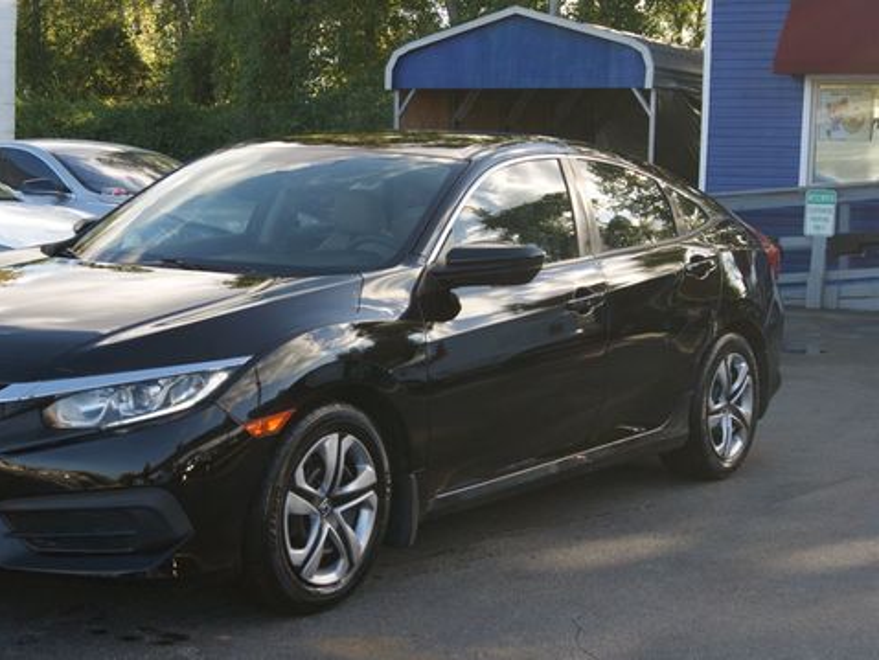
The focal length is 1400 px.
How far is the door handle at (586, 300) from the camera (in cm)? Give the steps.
Edges: (567, 302), (605, 302)
True span: about 13.9 cm
Span in pixels = 605 - 567 = 38 px
Depth = focal length * true span / span in pixels = 1400 * 13.9 / 38 = 512.1 cm
